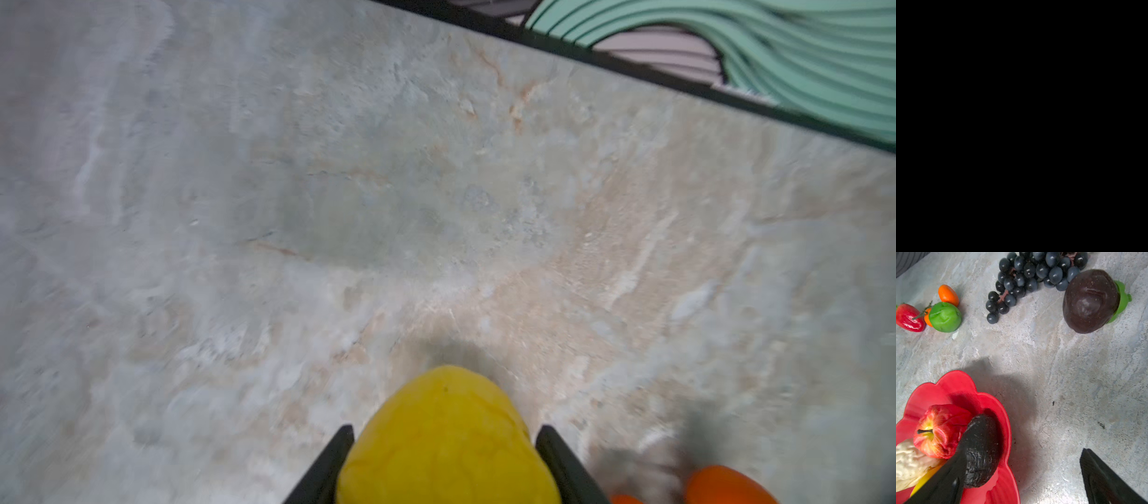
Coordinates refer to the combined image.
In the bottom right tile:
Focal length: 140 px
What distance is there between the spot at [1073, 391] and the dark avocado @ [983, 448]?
0.126 meters

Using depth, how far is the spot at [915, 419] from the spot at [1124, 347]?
0.334 meters

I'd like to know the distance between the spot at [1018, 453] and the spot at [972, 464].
0.064 meters

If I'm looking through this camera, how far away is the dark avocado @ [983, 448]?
0.163 meters

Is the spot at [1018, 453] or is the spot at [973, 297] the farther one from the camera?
the spot at [973, 297]

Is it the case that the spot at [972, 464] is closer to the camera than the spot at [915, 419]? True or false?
true

